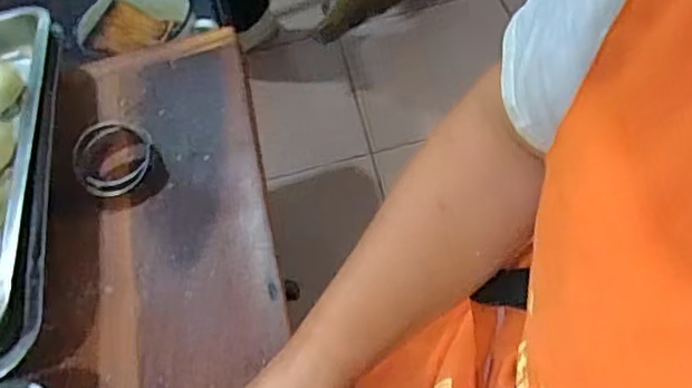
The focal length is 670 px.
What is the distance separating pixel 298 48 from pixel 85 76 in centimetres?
80.6

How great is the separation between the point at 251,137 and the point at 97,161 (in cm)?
14.1

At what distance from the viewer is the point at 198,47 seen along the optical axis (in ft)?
2.27

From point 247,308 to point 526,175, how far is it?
246 millimetres

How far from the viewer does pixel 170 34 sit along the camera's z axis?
881 mm

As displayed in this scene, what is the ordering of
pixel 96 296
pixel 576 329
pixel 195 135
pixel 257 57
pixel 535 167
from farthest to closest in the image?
pixel 257 57
pixel 195 135
pixel 96 296
pixel 535 167
pixel 576 329

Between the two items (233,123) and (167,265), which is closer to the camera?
(167,265)

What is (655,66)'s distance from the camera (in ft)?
0.72

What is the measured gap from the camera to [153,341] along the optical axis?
52.3 cm

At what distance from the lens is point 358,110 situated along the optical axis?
150.6 cm

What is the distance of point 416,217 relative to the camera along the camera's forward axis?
39.6 cm

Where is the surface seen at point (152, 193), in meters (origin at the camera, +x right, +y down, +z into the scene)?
(-0.173, 0.000, 0.600)

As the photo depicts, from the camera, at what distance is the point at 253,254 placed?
550 mm

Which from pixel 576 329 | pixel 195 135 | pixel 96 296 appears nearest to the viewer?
pixel 576 329

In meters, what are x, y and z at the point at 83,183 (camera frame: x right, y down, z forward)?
(-0.232, -0.009, 0.592)

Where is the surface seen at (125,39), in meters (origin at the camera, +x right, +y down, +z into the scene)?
(-0.278, -0.195, 0.848)

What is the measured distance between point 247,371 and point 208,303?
67 mm

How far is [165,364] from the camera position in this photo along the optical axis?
0.51 meters

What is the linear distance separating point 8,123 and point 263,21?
0.93 metres

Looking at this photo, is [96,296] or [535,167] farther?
[96,296]

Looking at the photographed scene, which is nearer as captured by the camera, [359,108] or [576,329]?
[576,329]

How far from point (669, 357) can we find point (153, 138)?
0.52 metres

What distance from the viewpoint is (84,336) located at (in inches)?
20.77
